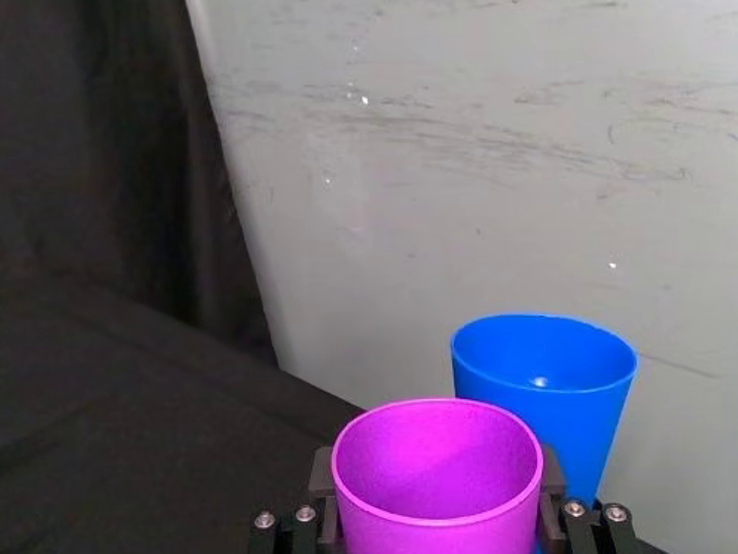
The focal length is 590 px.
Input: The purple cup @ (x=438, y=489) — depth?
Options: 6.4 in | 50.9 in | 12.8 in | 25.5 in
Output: 6.4 in
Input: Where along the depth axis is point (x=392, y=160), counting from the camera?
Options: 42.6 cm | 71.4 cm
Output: 71.4 cm
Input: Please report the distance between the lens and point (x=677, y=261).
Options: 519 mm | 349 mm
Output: 519 mm
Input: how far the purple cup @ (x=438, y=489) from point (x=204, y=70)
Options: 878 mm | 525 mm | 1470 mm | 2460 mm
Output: 878 mm
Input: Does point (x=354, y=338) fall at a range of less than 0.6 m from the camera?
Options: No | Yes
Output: No
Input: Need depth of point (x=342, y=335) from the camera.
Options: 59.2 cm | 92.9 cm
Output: 92.9 cm
